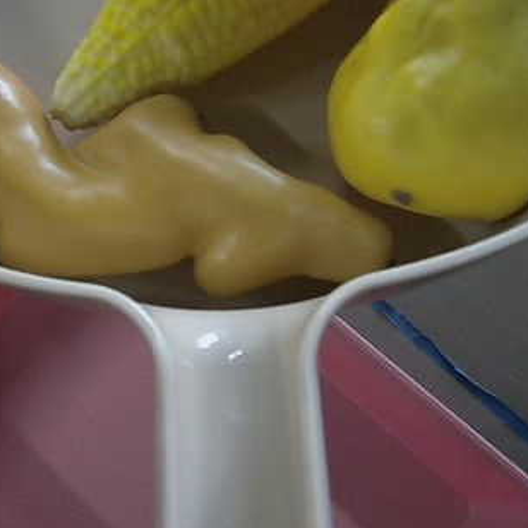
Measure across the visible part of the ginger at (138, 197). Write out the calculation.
Real size ≈ 4.4 cm
Edge pixels: (122, 272), (161, 95)
Size in the image = √((161 − 122)² + (272 − 95)²) = 181 px
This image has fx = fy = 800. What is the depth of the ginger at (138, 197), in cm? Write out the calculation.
Distance = focal length × real size / size in the image = 800 × 4.4 / 181 = 19.4 cm
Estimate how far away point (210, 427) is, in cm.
13.0
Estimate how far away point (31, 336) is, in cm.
51.6
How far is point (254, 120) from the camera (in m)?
0.215
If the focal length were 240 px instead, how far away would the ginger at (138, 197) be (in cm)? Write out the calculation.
Distance = focal length × real size / size in the image = 240 × 4.4 / 181 = 5.8 cm
